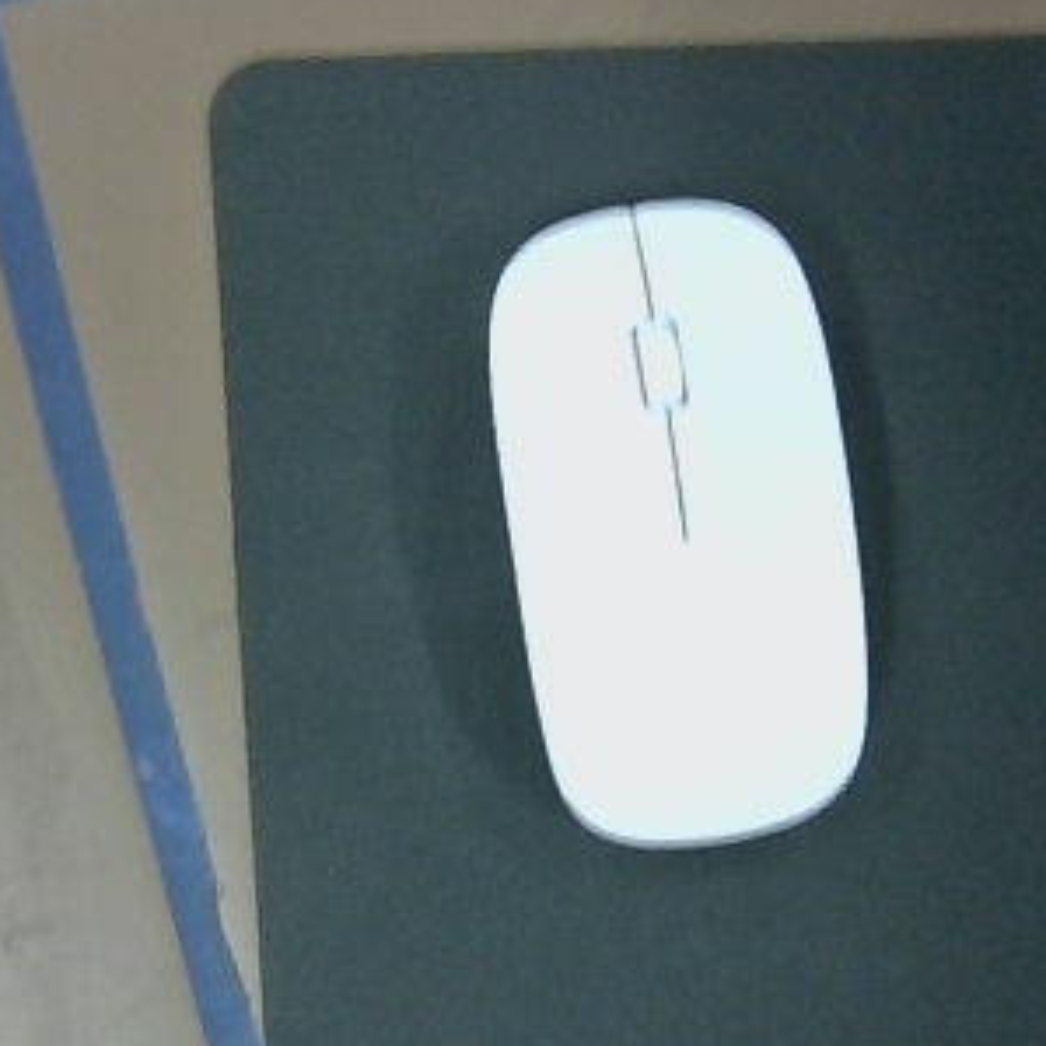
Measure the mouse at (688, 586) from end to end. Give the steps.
Real span ~ 11.2 cm
Edge pixels: (638, 205), (722, 840)
Span in the image = sqrt((722 - 638)**2 + (840 - 205)**2) = 641 px
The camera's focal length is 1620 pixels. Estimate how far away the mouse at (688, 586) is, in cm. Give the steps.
Distance = focal length * real span / span in the image = 1620 * 11.2 / 641 = 28.3 cm
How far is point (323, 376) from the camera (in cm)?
28.8
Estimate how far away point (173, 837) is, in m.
0.302
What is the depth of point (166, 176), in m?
0.283
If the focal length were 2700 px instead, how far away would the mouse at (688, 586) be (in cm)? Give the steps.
Distance = focal length * real span / span in the image = 2700 * 11.2 / 641 = 47.2 cm
